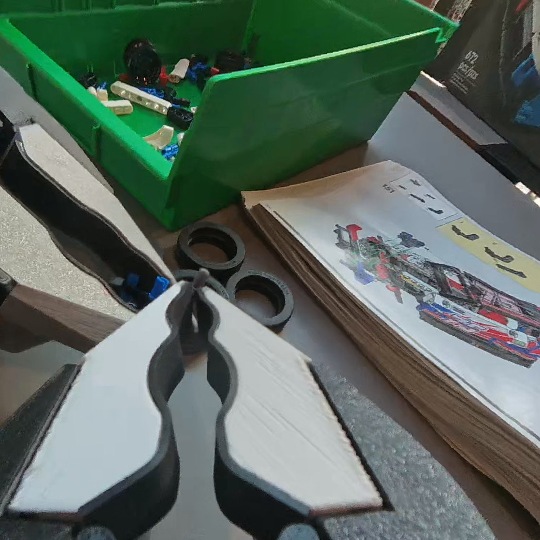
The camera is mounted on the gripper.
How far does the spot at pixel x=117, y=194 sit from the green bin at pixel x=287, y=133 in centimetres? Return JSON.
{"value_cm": 12.1}
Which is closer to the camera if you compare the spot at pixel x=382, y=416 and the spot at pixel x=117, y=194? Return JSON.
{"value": "spot at pixel x=382, y=416"}
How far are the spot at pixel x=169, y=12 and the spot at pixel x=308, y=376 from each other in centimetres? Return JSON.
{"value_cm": 39.8}
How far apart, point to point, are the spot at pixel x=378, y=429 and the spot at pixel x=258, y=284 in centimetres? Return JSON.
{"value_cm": 16.9}
